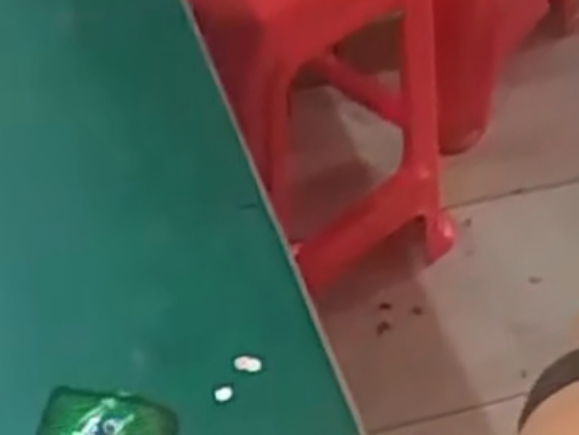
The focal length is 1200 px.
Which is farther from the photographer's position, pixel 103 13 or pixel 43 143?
pixel 103 13

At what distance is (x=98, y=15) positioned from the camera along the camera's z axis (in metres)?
0.61

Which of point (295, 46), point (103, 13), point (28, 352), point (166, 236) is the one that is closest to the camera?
point (28, 352)

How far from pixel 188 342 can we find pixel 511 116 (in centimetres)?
128.0

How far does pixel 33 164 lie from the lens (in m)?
0.53

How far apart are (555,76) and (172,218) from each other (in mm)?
1327

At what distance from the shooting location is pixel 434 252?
59.81 inches

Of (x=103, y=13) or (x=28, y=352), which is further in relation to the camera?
(x=103, y=13)

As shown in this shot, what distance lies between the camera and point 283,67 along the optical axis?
113.9cm

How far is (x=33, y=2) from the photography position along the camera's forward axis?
0.62 meters

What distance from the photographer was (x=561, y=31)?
1.83 metres

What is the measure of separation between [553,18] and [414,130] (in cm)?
56.6

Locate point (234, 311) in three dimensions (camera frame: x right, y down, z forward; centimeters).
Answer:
(-2.2, 3.8, 47.7)

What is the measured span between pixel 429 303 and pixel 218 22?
541mm

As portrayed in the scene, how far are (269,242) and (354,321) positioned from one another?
0.96 m

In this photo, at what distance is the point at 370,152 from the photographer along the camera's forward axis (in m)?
1.66

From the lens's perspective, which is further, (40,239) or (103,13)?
(103,13)

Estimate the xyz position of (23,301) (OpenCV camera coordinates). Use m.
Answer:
(-0.107, 0.034, 0.478)

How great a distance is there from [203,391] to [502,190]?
3.951 feet

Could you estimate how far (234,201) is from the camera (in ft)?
1.70

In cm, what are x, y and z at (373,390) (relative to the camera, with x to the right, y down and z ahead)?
(9.8, 20.1, 139.1)

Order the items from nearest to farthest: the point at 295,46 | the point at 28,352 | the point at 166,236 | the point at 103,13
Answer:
the point at 28,352
the point at 166,236
the point at 103,13
the point at 295,46

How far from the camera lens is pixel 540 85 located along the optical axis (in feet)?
5.67
